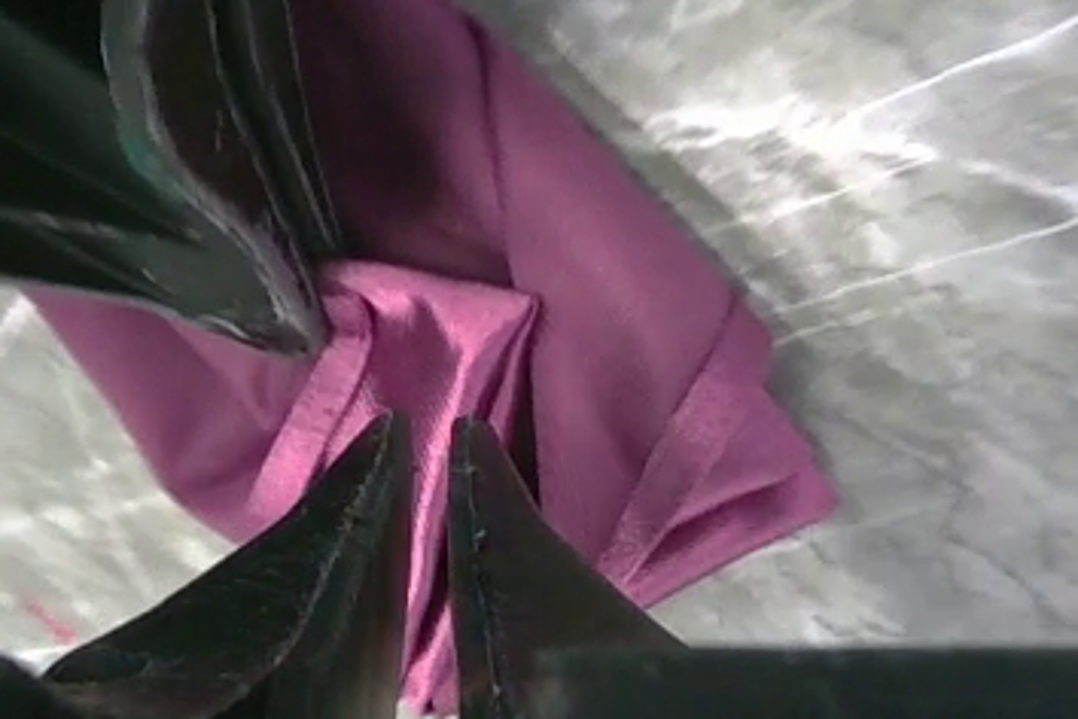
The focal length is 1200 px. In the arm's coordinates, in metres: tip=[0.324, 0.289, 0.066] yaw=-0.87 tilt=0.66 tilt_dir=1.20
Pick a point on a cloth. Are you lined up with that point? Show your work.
Cloth: pixel (522, 290)
Spot straight below the gripper: (512, 360)
Error right in the picture ≈ -0.001 m
Error up in the picture ≈ 0.008 m
Picture right, in the arm's axes = (cos(yaw), sin(yaw)) = (cos(-0.87), sin(-0.87)) = (0.645, -0.764)
Picture up, in the arm's axes = (-sin(yaw), cos(yaw)) = (0.764, 0.645)
Move = error right × picture right + error up × picture up = -0.001 × (0.645, -0.764) + 0.008 × (0.764, 0.645) = (0.005, 0.006) m
Target = tip + move = (0.324, 0.289) + (0.005, 0.006) = (0.329, 0.295) m
Length of the move = √(0.005² + 0.006²) = 0.008 m
Lined up (within 0.02 m)? 0.008 < 0.02, so yes
